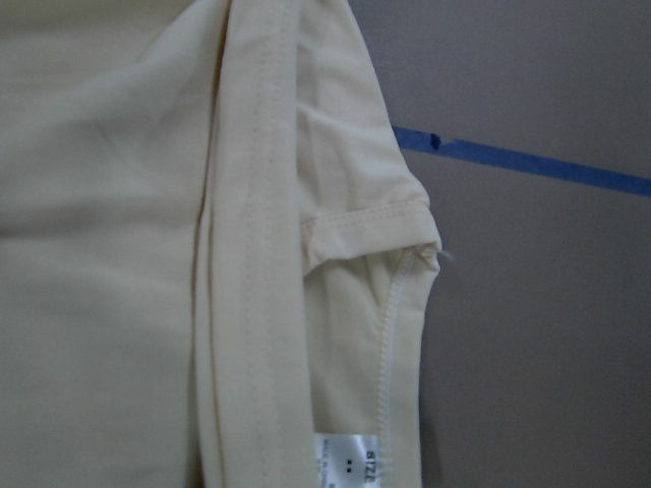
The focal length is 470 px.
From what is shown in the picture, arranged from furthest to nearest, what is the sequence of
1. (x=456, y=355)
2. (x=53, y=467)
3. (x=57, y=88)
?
(x=456, y=355)
(x=57, y=88)
(x=53, y=467)

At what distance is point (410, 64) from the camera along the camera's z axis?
218 mm

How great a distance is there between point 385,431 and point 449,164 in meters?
0.115

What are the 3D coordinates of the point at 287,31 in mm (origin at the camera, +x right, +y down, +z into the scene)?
(-15, -82, 182)

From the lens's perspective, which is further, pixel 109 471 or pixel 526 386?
pixel 526 386

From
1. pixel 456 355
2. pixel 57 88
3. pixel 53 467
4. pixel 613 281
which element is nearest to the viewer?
pixel 53 467

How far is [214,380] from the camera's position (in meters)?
0.147

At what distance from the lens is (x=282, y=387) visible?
0.149 metres

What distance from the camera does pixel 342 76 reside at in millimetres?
193

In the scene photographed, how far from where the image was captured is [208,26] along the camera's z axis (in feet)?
0.572

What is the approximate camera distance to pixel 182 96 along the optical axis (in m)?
0.166

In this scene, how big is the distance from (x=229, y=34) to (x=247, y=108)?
0.031m

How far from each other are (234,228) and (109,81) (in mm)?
62

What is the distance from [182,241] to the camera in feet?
0.527

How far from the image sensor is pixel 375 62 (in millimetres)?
212

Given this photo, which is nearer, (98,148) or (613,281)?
(98,148)

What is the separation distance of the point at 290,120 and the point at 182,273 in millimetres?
68

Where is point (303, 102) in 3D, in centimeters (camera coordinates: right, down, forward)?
(-0.9, -5.7, 19.0)

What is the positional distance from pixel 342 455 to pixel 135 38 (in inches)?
6.39

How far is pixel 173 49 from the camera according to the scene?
0.165 meters

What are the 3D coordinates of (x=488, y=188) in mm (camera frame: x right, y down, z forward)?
(73, -24, 211)

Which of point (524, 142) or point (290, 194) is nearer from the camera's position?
point (290, 194)

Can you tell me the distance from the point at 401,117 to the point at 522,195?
6.7 cm
